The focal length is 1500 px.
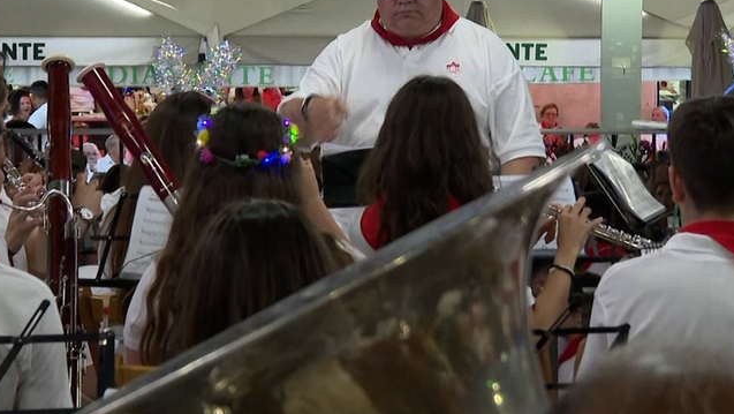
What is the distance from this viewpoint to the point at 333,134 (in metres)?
5.21

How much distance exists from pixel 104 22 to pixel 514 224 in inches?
392

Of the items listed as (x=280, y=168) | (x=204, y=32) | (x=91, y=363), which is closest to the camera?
(x=280, y=168)

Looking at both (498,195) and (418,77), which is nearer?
(498,195)

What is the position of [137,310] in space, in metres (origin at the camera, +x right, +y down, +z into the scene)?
(-0.59, 0.27, 3.86)

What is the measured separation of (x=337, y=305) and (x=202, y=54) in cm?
1047

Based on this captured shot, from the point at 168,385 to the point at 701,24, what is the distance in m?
8.67

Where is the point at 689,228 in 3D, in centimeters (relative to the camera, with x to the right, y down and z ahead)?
(79, 5, 369)

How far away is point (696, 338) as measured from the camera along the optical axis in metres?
3.50

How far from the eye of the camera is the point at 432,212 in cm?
443

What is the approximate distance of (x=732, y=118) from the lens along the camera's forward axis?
12.4ft

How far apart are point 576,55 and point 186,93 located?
21.8 feet

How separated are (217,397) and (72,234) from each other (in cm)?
284

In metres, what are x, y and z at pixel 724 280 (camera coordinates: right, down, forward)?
(0.84, 0.17, 3.54)

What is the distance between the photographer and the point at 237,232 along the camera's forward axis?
2745 mm

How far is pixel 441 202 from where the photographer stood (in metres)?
4.46

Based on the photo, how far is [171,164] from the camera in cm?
536

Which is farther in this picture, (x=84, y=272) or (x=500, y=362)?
(x=84, y=272)

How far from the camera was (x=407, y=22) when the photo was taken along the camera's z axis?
5678 millimetres

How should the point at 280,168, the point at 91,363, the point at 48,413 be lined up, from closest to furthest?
the point at 48,413 → the point at 280,168 → the point at 91,363

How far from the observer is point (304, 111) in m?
5.27

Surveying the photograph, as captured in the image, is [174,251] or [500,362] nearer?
[500,362]

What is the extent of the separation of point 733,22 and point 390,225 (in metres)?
8.17
